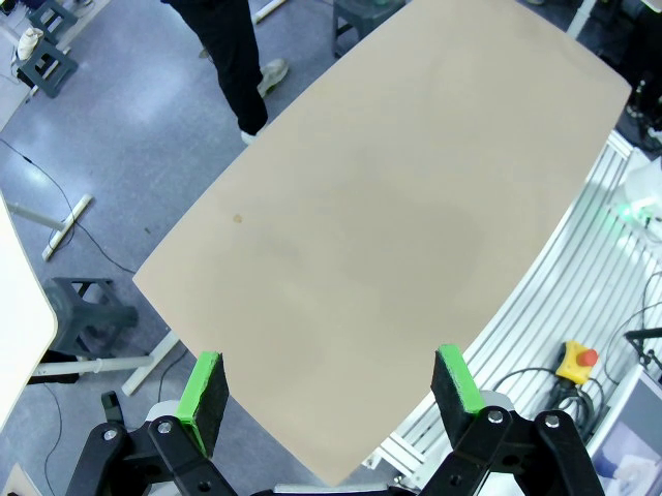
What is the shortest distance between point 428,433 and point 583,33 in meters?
2.46

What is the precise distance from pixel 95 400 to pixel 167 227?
1028mm

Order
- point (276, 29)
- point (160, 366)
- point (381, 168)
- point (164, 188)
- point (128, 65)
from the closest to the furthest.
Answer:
point (381, 168), point (160, 366), point (164, 188), point (276, 29), point (128, 65)

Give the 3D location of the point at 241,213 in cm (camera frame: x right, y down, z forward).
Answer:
(-17.9, -8.2, 73.9)

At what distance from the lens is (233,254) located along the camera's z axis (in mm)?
724

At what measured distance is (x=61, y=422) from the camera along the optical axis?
163.4cm

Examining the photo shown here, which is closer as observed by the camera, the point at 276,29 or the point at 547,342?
the point at 547,342

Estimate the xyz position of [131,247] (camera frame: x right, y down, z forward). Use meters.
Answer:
(-1.019, -0.034, 1.749)

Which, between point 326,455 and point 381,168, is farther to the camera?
point 381,168

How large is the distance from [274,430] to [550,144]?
2.661 ft

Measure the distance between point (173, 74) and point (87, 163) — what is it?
29.68 inches

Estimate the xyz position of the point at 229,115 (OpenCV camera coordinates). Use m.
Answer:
(-0.529, -0.726, 1.825)

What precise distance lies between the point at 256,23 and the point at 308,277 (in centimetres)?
194.1

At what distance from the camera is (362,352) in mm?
657

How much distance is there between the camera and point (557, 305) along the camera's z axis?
75.6 cm

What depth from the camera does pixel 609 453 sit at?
0.61 metres

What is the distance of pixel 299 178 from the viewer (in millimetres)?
739

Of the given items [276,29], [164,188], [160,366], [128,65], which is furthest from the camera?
[128,65]

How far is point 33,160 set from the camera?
2023mm

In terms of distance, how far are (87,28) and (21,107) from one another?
870 millimetres

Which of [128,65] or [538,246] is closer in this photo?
[538,246]

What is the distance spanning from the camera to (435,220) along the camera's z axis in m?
0.69

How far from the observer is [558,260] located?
0.77m
